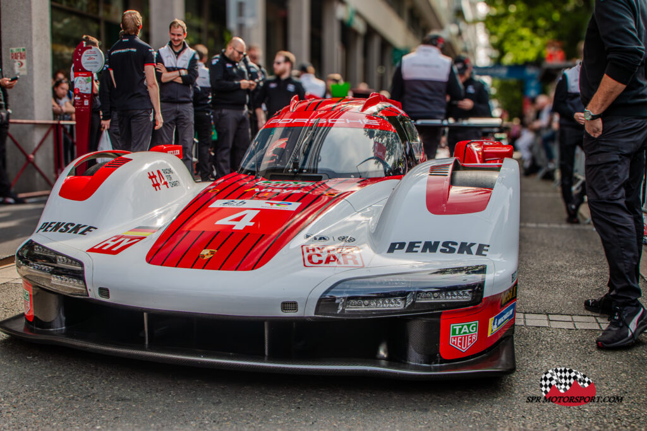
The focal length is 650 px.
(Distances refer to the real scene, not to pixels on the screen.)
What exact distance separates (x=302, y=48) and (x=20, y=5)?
938 cm

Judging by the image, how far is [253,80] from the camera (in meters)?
8.26

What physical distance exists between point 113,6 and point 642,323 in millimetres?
10312

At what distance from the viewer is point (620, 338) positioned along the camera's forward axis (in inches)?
128

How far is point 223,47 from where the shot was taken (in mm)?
15164

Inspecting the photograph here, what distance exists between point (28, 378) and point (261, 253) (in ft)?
3.76

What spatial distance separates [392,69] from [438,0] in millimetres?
14986

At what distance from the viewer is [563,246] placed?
6.04 meters

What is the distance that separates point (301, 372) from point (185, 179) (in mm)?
1965

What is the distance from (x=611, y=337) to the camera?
3.25 m

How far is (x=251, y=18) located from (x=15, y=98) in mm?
3197

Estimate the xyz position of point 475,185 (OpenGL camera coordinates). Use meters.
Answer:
(0.74, 0.15, -3.16)

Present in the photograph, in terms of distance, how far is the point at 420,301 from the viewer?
8.54 feet

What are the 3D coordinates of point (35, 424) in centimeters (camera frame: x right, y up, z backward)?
(-106, -77, -241)

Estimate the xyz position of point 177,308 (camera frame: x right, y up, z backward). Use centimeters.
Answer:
(-60, -38, -269)

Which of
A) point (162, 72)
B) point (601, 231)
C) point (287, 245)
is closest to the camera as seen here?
point (287, 245)

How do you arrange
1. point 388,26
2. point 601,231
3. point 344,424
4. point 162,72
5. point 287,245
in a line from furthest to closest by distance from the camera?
point 388,26 → point 162,72 → point 601,231 → point 287,245 → point 344,424

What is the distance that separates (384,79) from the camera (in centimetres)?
3070

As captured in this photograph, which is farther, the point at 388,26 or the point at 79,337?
the point at 388,26

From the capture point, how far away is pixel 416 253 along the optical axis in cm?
283

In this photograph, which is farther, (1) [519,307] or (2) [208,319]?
(1) [519,307]

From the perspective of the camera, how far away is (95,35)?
10695 millimetres

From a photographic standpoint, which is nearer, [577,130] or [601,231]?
[601,231]
